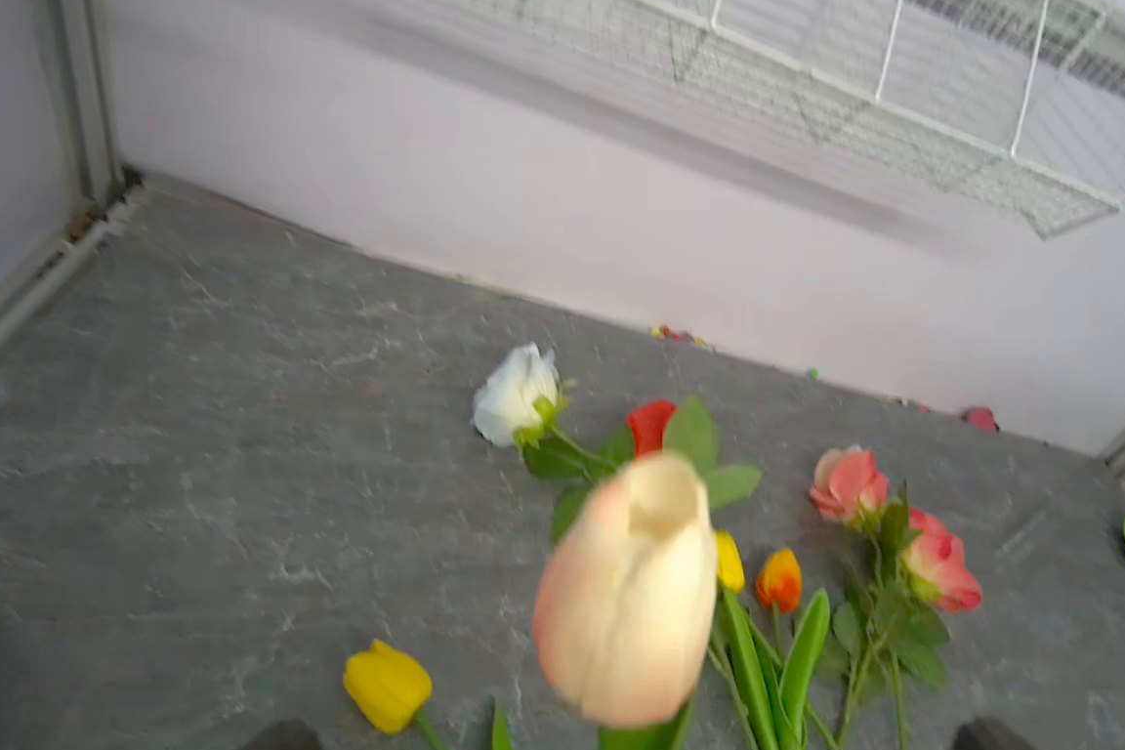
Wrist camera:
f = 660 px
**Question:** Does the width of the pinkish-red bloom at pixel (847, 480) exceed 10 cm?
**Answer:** no

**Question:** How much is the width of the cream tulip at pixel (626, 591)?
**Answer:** 2.9 cm

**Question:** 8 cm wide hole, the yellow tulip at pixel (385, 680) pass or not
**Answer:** yes

